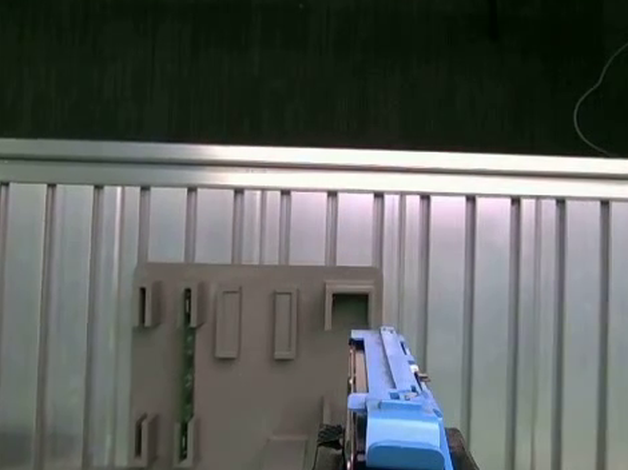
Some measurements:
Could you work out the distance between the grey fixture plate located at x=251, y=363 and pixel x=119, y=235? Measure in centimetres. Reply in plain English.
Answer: Straight-line distance, the grey fixture plate located at x=251, y=363 to pixel x=119, y=235: 15.5cm.
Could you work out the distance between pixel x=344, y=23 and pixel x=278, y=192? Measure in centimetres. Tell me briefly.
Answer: Straight-line distance, pixel x=344, y=23 to pixel x=278, y=192: 97.4cm.
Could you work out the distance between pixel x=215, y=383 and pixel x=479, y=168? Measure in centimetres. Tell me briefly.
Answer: Straight-line distance, pixel x=215, y=383 to pixel x=479, y=168: 28.5cm.
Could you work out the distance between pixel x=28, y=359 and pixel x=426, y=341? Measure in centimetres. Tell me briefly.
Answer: Straight-line distance, pixel x=28, y=359 to pixel x=426, y=341: 33.4cm.
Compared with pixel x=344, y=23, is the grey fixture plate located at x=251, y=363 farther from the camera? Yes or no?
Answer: No
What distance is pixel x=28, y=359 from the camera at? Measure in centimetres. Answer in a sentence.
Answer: Pixel x=28, y=359 lies at roughly 46.1cm from the camera.
